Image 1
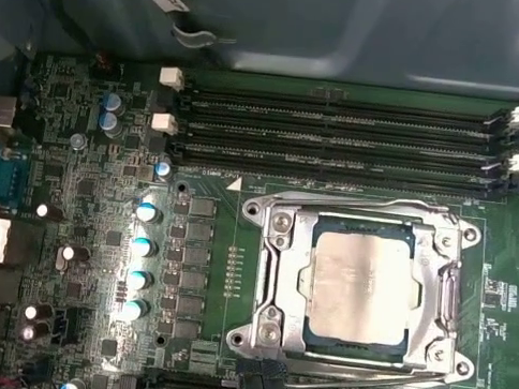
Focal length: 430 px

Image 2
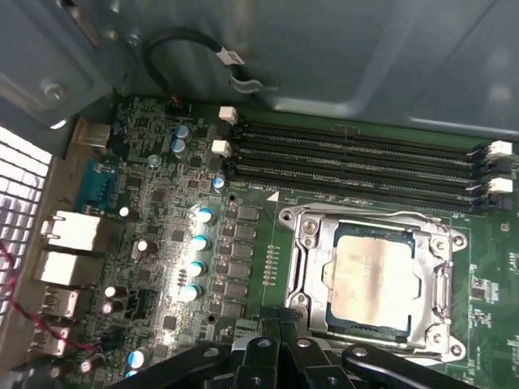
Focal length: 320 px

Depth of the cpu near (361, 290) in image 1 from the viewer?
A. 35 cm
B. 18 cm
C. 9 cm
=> B
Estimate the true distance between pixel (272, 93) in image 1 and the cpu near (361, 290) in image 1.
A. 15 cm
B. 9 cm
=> B
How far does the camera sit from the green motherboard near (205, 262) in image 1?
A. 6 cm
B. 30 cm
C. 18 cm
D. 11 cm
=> C
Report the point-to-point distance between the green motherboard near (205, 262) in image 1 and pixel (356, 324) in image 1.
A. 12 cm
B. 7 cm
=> B
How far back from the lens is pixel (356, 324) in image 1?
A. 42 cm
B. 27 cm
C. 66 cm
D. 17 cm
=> D
